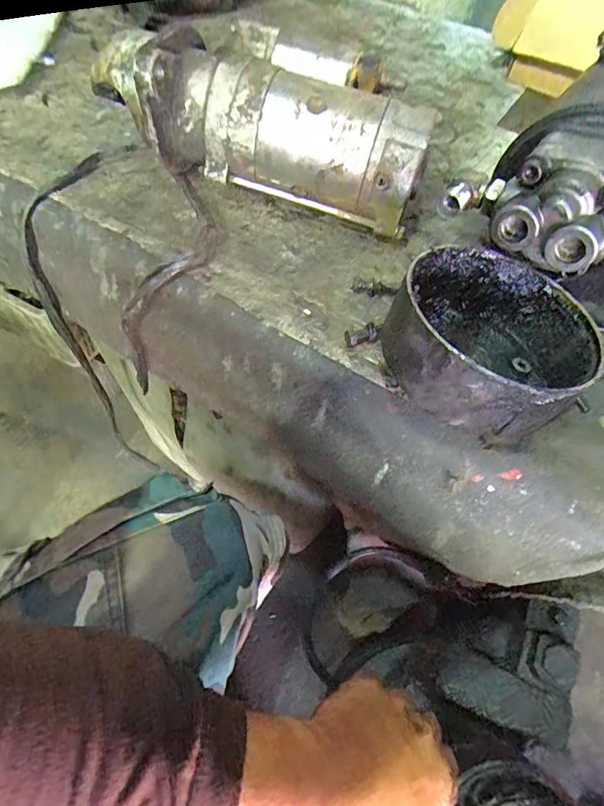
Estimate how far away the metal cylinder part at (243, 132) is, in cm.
34.8
